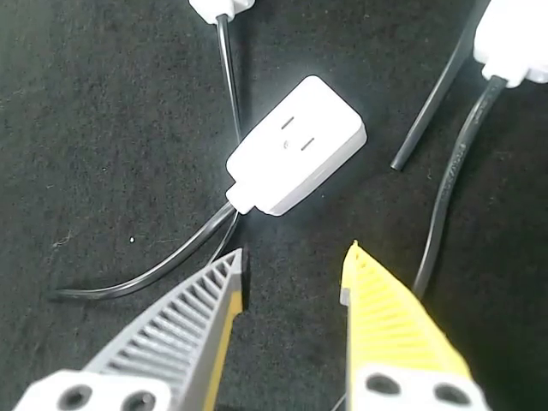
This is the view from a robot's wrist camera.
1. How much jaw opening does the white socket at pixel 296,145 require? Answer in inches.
The white socket at pixel 296,145 has a width of 1.3 inches.
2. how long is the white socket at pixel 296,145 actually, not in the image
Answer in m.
The length of the white socket at pixel 296,145 is about 0.056 meters.
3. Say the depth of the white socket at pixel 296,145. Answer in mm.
From where the picture was taken, the white socket at pixel 296,145 is about 142 millimeters away.
